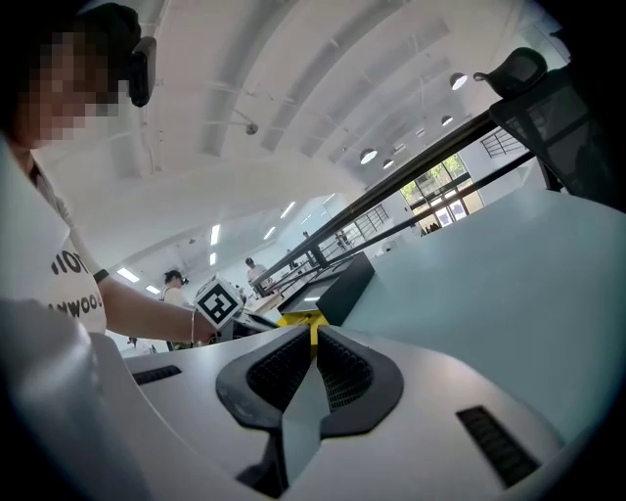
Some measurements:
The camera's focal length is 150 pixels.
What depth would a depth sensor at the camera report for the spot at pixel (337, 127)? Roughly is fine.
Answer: 3.3 m
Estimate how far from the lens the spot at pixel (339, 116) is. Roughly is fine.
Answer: 3.0 m
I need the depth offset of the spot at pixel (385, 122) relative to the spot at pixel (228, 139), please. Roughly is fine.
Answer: 1.2 m
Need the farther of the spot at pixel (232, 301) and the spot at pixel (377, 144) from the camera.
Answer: the spot at pixel (377, 144)
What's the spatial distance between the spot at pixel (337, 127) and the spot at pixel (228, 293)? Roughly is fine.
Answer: 4.7 m
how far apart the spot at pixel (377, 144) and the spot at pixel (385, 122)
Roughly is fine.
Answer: 0.9 m
